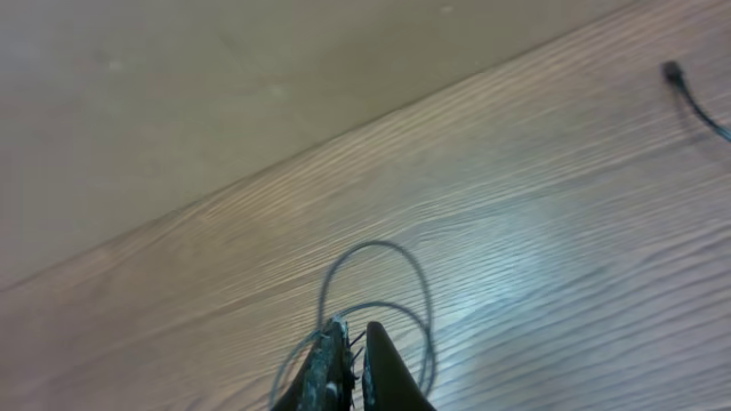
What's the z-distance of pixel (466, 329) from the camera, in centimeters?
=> 36.0 centimeters
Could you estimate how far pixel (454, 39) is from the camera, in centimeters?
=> 40.1 centimeters
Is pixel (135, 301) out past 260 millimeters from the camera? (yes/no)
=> Yes
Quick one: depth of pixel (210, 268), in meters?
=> 0.489 meters
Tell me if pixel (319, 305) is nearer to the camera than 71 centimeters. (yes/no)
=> Yes
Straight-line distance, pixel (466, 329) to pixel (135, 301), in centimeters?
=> 44.7 centimeters
